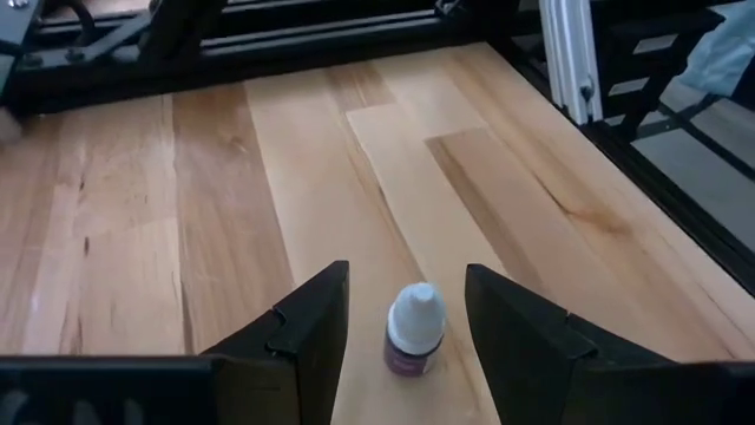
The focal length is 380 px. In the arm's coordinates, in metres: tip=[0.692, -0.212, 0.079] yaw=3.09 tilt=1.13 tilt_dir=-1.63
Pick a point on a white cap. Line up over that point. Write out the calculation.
White cap: at (418, 308)
Going straight down, the gripper lands at: (414, 289)
Gap right in the image ≈ 0.000 m
Gap up in the image ≈ -0.004 m
Image right, in the arm's axes = (cos(yaw), sin(yaw)) = (cos(3.09), sin(3.09)) = (-0.999, 0.052)
Image up, in the arm's axes = (-sin(yaw), cos(yaw)) = (-0.052, -0.999)
Move = gap right × image right + gap up × image up = 0.000 × (-0.999, 0.052) + (-0.004) × (-0.052, -0.999) = (0.000, 0.004) m
Goal = tip + move = (0.692, -0.212) + (0.000, 0.004) = (0.692, -0.208) m
Length of the move = √(0.000² + 0.004²) = 0.004 m
Lined up to begin with (within 0.02 m)? 0.004 < 0.02, so yes
